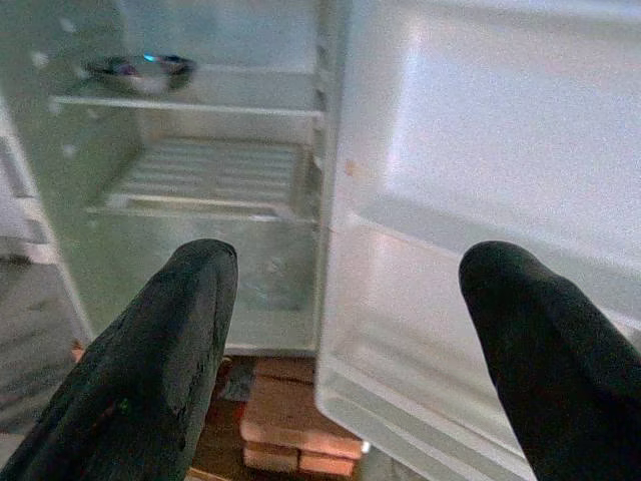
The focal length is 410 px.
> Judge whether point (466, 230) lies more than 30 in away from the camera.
Nope
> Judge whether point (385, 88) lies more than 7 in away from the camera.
Yep
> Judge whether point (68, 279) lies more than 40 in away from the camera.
Nope
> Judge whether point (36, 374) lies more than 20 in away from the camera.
Yep
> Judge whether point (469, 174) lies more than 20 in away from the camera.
Nope
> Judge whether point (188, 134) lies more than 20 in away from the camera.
Yep
